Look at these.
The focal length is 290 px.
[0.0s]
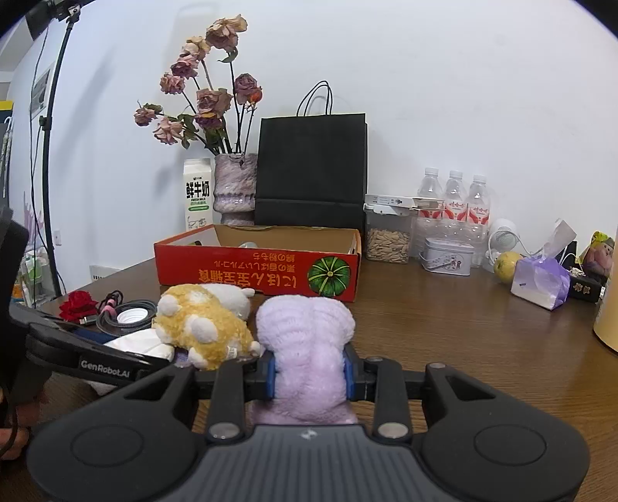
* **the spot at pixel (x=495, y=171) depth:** 57.2 cm.
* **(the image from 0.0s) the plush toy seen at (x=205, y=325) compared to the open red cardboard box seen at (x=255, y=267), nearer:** The plush toy.
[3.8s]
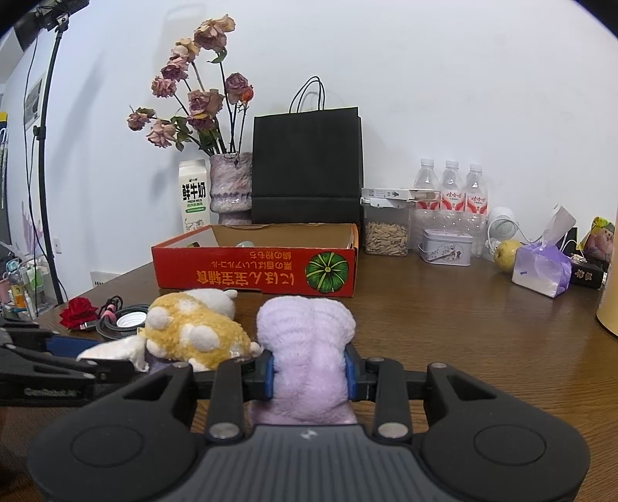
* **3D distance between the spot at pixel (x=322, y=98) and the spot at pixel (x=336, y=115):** 15.3 cm.
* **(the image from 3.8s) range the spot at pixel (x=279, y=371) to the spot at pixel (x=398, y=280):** 39.2 cm.
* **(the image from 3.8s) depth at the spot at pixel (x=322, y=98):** 62.9 cm.
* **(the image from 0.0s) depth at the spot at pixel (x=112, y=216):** 95.4 cm.
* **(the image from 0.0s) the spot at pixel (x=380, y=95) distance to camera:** 59.8 cm.
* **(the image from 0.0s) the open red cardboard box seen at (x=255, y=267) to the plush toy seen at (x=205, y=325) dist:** 19.3 cm.
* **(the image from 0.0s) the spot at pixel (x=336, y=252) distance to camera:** 60.5 cm.
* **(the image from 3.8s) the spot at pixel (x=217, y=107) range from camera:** 52.8 cm.
